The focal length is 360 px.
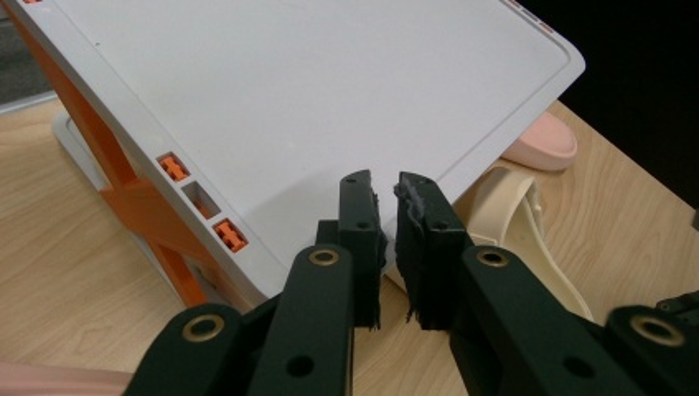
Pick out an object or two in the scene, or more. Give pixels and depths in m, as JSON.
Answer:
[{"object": "rack", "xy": [272, 106], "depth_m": 0.127}]

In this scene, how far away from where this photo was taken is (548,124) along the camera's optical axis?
0.422 metres

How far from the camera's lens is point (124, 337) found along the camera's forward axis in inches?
8.71

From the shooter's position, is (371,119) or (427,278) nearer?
(427,278)

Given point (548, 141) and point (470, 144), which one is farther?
point (548, 141)

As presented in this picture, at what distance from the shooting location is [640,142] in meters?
0.633

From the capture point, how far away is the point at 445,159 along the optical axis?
0.454 ft

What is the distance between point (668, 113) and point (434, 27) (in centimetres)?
62.8

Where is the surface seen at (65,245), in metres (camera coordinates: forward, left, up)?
(0.239, 0.191, -0.031)

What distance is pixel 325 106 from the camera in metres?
0.135

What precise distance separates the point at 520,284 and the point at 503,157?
1.257ft

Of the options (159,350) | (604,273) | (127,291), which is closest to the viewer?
(159,350)

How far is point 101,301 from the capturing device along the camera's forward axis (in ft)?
0.748

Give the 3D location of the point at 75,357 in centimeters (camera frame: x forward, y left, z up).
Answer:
(20.9, 16.2, -9.4)

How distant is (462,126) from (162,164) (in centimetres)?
11.5

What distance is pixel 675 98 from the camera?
1.882ft

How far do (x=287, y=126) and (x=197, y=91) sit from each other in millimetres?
32

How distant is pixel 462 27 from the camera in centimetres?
19.6
